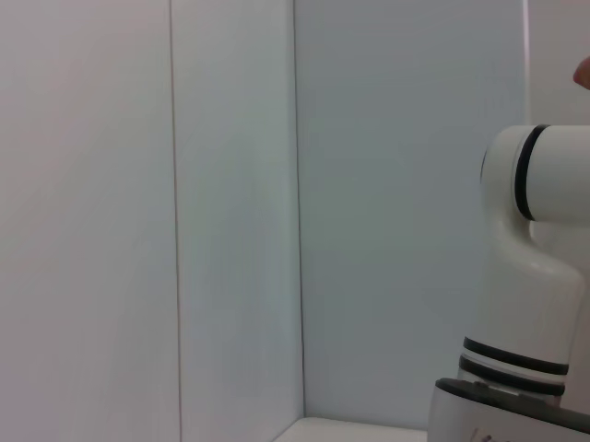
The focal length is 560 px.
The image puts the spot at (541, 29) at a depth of 186.6 cm.
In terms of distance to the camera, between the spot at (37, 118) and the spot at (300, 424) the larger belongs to the spot at (300, 424).
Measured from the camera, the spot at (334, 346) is 104.1 cm away.
